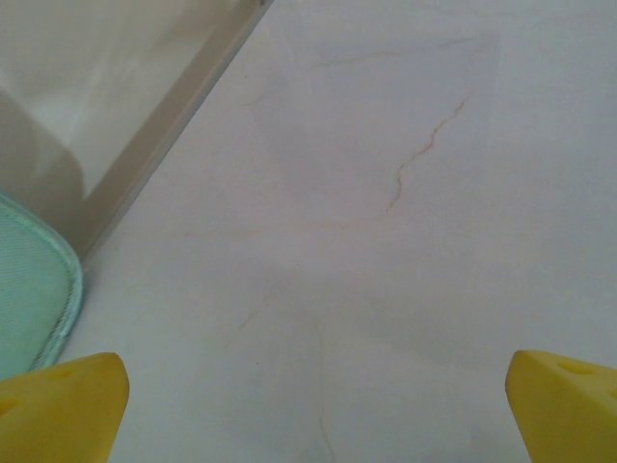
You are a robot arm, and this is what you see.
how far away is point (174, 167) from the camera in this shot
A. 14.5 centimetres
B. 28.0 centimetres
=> B
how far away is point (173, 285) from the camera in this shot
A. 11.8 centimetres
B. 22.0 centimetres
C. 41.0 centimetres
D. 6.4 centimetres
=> B
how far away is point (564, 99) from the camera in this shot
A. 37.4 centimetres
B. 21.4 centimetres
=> B
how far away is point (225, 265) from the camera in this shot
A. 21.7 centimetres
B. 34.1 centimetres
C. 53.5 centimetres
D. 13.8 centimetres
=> A
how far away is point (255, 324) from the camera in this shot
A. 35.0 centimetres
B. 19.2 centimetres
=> B
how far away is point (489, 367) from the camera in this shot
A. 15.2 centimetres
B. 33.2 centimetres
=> A
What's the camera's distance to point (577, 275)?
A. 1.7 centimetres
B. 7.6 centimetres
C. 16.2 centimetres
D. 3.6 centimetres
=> C
